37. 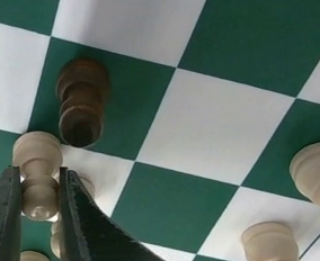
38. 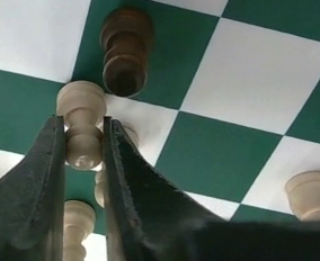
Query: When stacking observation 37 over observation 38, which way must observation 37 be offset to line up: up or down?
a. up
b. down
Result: a. up
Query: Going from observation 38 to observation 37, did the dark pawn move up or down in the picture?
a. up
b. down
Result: b. down
